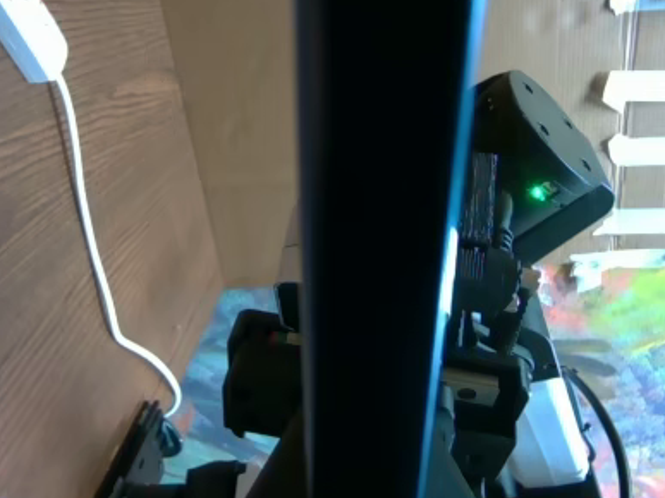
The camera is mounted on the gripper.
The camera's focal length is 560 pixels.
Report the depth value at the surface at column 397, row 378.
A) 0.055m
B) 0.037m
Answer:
A
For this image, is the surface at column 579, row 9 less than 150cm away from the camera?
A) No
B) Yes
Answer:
B
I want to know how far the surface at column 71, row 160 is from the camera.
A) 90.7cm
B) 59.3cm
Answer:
B
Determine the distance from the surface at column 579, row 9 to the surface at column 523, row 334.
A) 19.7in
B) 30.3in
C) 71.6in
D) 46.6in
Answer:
B
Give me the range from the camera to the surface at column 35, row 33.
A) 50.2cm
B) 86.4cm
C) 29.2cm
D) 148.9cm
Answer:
A
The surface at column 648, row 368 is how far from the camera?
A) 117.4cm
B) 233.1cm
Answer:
A
